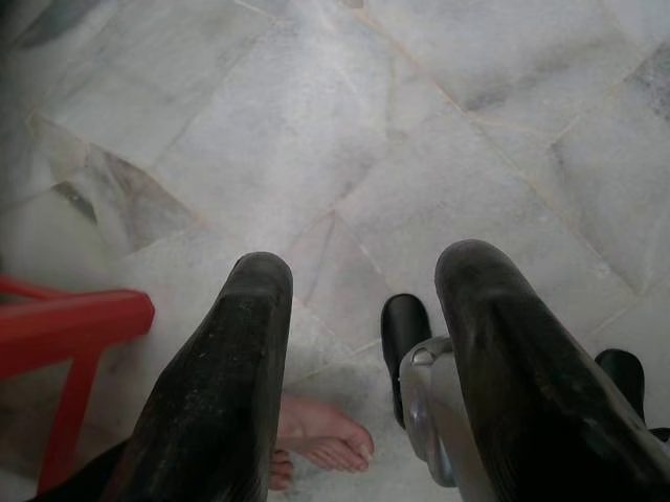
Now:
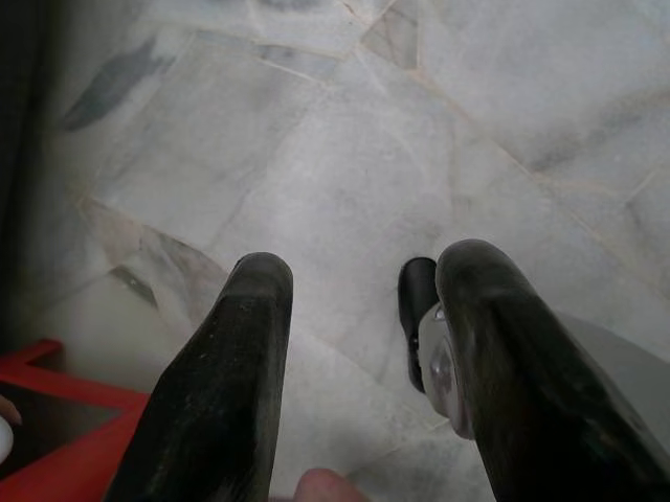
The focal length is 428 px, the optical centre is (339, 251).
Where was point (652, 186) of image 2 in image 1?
[577, 131]
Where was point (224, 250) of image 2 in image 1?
[166, 170]
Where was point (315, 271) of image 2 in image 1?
[252, 194]
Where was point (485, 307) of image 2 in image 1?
on the gripper
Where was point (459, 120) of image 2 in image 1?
[399, 58]
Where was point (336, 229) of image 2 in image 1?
[275, 155]
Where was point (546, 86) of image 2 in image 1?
[483, 31]
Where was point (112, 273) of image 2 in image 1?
[55, 188]
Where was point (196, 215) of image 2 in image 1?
[142, 136]
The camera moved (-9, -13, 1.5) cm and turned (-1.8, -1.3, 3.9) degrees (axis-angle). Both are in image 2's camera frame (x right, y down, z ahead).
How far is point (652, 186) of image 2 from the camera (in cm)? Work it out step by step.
In image 1: (577, 131)
Lens distortion: small
Corrected for the turn = (577, 131) rotated by (1.8, 1.3, -3.9) degrees = (583, 98)
Shift in y = 98 - 186 = -88 px
Pixels from centre = 98 - 251 = -153 px
Depth = (focal length · move down - pixels from centre · move ahead) / shift = (428 · (-13) - (-153) · 1.5) / (-88) = (-5564 - (-229.5)) / (-88) = -5334.5 / (-88) = 60.6 cm
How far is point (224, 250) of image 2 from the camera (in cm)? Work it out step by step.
In image 1: (166, 170)
Lens distortion: small
Corrected for the turn = (166, 170) rotated by (1.8, 1.3, -3.9) degrees = (171, 168)
Shift in y = 168 - 250 = -82 px
Pixels from centre = 168 - 251 = -83 px
Depth = (focal length · move down - pixels from centre · move ahead) / shift = (428 · (-13) - (-83) · 1.5) / (-82) = (-5564 - (-124.5)) / (-82) = -5439.5 / (-82) = 66.3 cm
